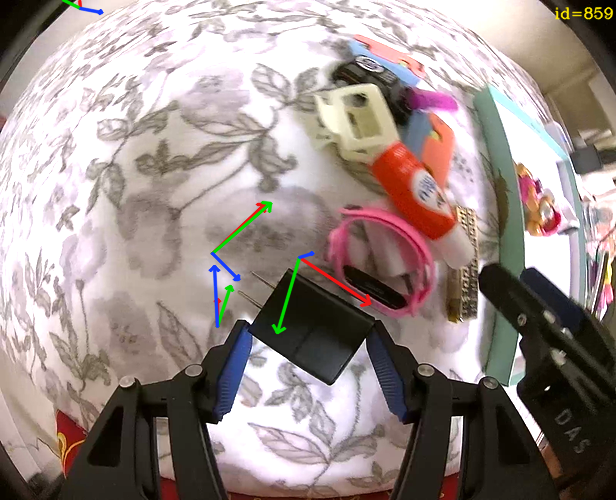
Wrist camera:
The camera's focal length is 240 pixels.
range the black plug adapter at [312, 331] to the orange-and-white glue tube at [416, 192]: 0.083 m
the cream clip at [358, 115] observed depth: 0.125 m
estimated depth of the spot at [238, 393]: 0.130 m
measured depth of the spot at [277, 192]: 0.139 m
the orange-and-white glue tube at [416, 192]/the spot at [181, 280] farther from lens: the spot at [181, 280]
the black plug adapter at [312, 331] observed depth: 0.109 m
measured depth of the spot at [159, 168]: 0.131 m
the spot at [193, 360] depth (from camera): 0.128 m
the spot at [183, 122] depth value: 0.134 m
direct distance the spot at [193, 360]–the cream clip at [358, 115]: 0.185 m
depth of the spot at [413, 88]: 0.125 m
